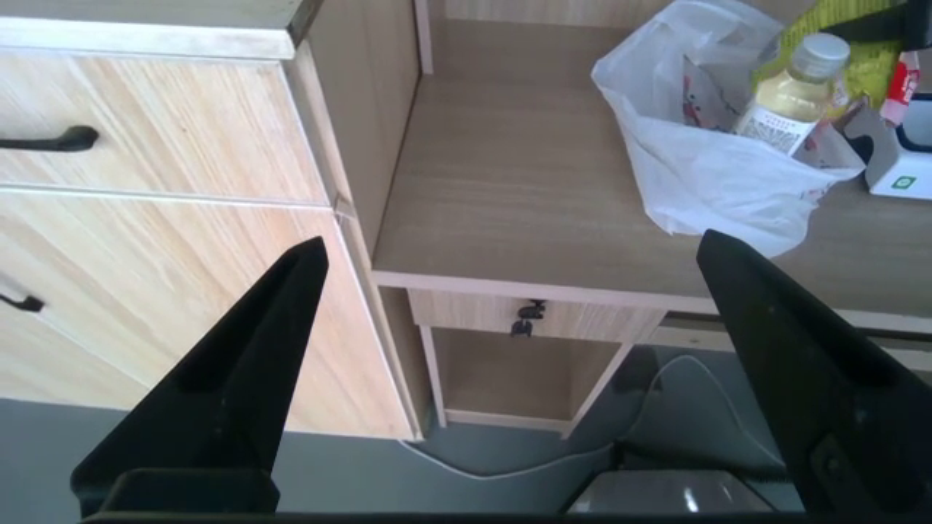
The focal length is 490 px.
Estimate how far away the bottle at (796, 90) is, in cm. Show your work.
True size ≈ 5.6 cm
Opposite edges: (773, 77), (828, 109)
Size in the image = √((828 - 773)² + (109 - 77)²) = 64 px
Depth = focal length · true size / size in the image = 490 · 5.6 / 64 = 42.9 cm
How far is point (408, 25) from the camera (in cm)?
57.5
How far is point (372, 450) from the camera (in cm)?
107.8
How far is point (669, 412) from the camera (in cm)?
111.7
